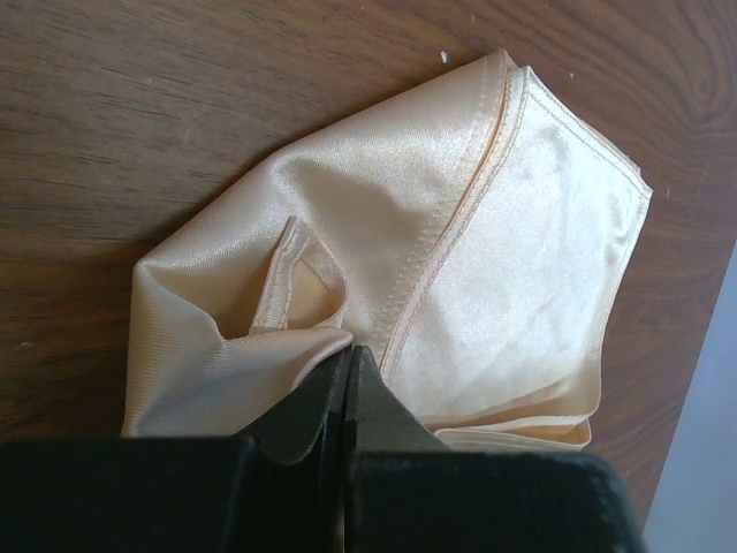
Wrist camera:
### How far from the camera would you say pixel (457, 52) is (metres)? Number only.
0.156

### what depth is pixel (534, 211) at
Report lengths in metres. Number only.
0.205

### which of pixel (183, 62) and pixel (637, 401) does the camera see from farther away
pixel (637, 401)

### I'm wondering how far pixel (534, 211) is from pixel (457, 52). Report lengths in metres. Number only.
0.082

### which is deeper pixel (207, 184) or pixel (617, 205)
pixel (617, 205)

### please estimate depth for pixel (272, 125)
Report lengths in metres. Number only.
0.119

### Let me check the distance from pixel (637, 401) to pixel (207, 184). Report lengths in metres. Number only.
0.423

